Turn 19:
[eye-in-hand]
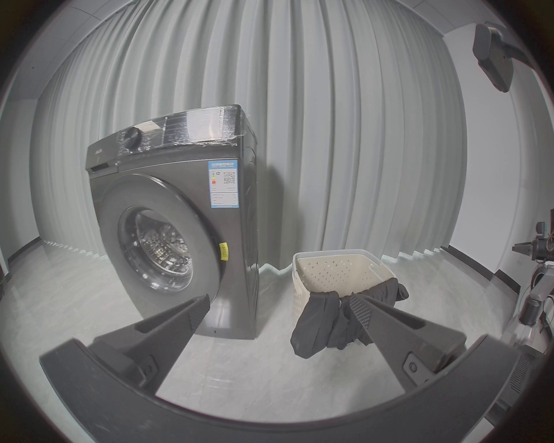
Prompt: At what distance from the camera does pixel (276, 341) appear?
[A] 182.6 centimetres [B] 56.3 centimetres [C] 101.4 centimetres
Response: B

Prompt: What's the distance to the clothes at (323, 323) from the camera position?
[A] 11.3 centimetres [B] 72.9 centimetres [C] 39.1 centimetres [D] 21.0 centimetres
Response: C

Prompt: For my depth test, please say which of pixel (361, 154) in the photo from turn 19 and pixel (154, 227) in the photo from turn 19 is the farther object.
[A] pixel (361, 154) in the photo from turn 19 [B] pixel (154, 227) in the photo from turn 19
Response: A

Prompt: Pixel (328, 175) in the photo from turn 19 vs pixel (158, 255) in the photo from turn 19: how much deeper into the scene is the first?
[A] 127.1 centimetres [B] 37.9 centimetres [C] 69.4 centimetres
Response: B

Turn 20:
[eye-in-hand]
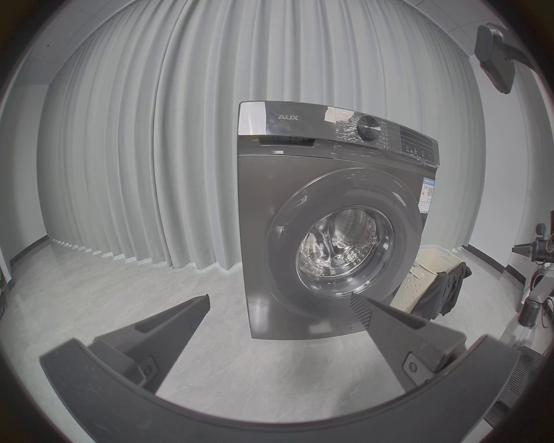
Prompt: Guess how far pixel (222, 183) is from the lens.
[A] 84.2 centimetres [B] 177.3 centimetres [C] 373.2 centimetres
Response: A

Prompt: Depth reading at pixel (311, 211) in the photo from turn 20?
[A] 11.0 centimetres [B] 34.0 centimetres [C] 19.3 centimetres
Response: B

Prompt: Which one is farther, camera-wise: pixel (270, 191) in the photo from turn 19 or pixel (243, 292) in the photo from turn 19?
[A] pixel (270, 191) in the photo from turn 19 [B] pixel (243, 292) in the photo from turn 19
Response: A

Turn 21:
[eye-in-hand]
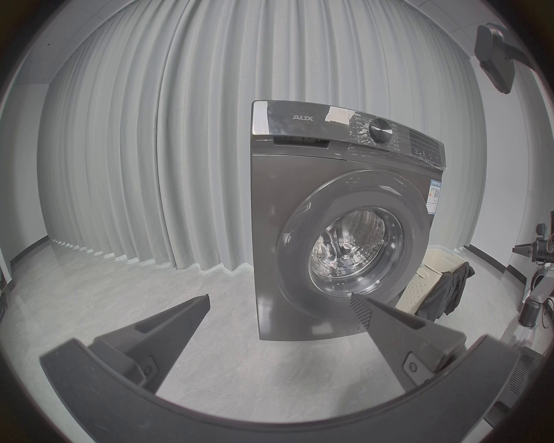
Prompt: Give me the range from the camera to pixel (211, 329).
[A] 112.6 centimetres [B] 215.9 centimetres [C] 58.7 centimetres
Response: C

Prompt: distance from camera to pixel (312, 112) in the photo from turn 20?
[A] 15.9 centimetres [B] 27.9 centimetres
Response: B

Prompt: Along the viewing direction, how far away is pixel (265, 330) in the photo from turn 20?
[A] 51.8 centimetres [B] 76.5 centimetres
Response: A

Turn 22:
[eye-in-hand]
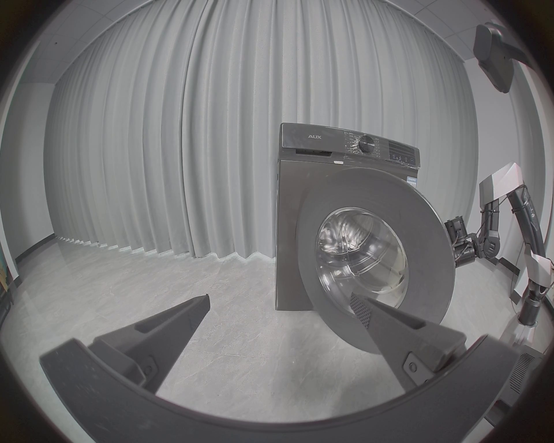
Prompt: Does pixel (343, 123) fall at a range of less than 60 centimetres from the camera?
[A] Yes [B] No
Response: B

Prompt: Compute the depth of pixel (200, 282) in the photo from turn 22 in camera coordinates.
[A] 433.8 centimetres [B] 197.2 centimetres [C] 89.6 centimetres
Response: C

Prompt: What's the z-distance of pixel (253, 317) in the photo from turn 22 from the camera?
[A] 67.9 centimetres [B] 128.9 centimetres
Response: A

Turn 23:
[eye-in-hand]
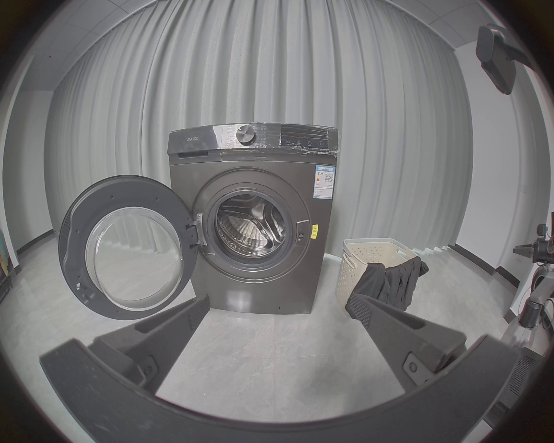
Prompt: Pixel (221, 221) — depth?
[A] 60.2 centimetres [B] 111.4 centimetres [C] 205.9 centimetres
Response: A

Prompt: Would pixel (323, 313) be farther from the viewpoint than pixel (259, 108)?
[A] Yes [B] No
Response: B

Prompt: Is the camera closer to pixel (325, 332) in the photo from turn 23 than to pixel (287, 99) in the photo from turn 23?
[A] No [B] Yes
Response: B

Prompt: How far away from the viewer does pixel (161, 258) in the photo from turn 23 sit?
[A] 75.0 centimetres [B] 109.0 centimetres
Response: B

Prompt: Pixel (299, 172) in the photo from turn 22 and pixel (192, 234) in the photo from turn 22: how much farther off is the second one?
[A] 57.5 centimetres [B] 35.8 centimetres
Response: A

